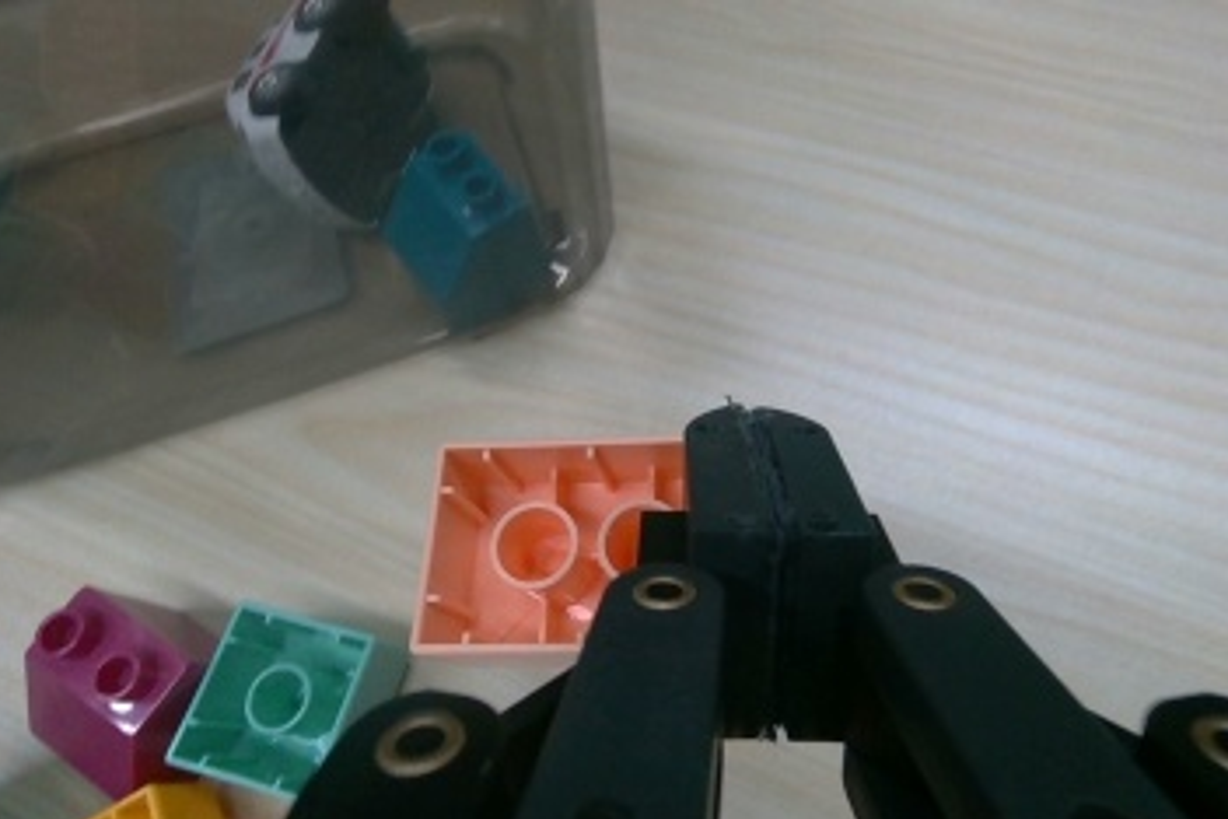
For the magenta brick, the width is 3.3 centimeters.
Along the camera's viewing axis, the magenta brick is 14.3 centimeters out.
